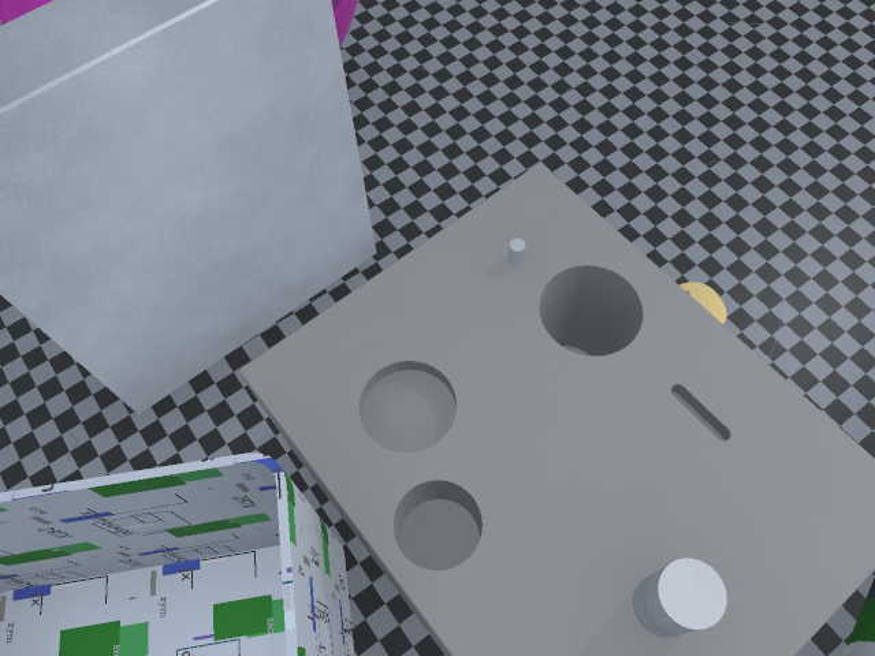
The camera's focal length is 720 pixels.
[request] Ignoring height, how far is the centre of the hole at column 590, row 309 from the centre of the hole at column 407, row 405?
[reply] 6.9 cm
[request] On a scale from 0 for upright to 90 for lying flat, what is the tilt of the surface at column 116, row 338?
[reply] 0°
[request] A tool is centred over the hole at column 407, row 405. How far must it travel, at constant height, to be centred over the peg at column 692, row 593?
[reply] 9.3 cm
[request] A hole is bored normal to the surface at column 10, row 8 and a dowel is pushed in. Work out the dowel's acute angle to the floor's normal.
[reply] 79°
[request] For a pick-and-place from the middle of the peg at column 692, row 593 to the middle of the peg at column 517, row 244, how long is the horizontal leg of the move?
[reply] 11.8 cm
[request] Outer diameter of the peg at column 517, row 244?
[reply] 0.5 cm
